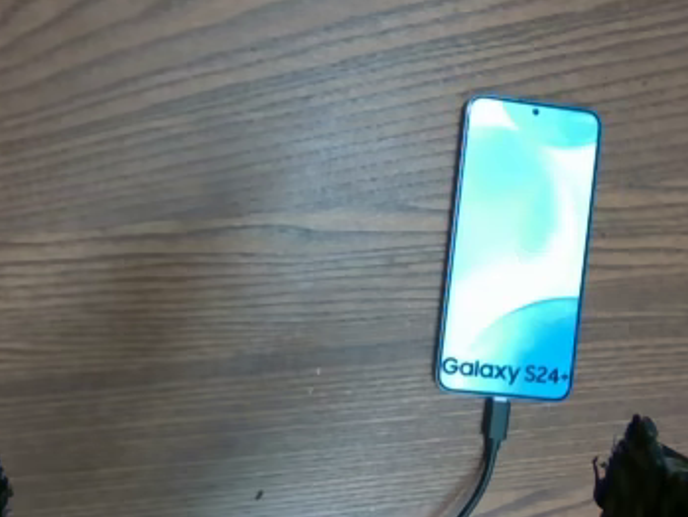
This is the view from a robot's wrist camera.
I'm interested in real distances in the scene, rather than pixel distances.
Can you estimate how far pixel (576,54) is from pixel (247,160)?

roughly 190 mm

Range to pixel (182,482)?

Around 332 mm.

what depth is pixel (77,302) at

Close to 321 mm.

